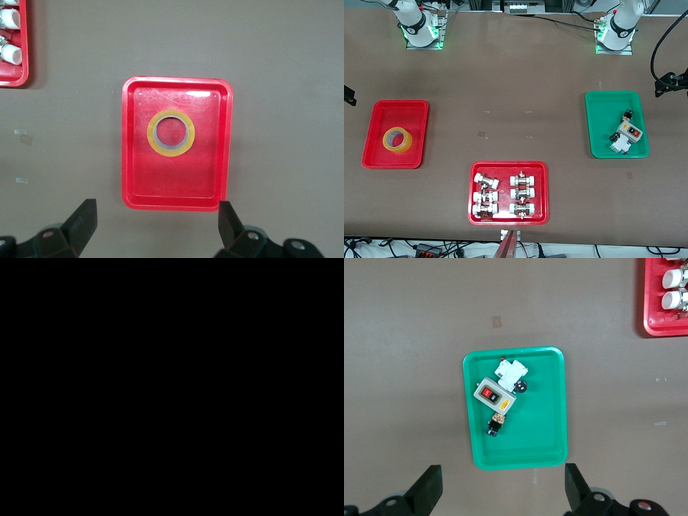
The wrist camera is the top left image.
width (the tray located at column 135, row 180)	27 cm
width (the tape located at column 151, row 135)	11 cm
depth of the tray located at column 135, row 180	55 cm
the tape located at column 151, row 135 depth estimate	48 cm
